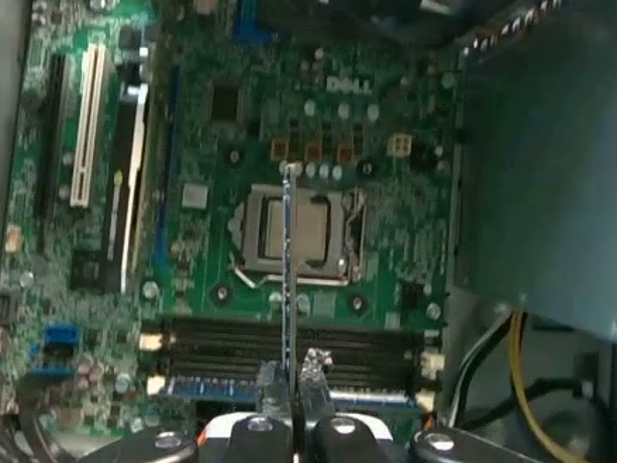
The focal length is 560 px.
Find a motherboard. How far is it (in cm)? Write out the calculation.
Location: (212, 107)
Opposite edges: (9, 200), (448, 225)
Size in the image = √((448 − 9)² + (225 − 200)²) = 440 px
Real size ≈ 24.4 cm
Depth = focal length × real size ÷ size in the image = 560 × 24.4 ÷ 440 = 31.1 cm
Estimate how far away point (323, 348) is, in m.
0.304
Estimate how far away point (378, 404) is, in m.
0.283
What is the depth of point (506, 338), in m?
0.324
